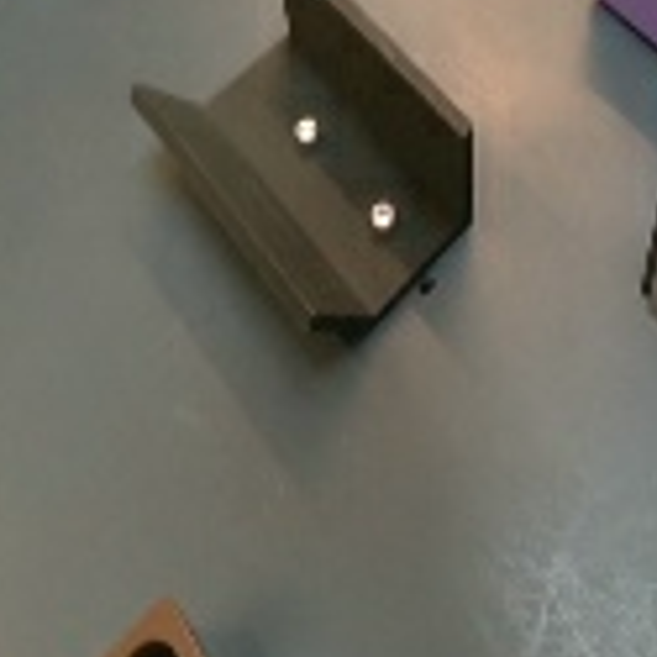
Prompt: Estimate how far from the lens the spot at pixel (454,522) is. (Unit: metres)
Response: 0.304 metres

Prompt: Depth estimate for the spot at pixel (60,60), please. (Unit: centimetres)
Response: 42.1 centimetres

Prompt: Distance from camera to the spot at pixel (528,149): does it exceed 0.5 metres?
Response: no

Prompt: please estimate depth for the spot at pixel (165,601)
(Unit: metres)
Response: 0.276 metres

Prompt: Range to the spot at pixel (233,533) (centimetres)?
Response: 31.5 centimetres

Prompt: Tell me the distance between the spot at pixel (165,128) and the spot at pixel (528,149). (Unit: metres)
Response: 0.158 metres

